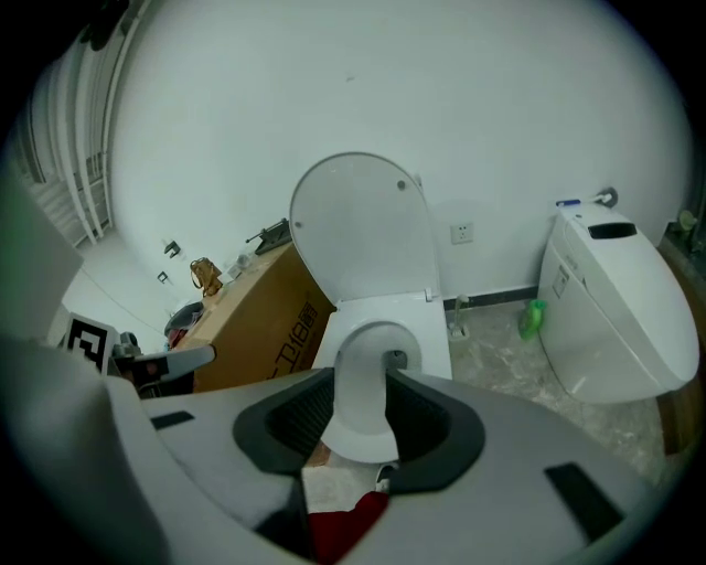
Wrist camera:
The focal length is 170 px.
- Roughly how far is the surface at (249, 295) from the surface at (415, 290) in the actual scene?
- Approximately 45.9 cm.
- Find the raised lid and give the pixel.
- (364, 226)
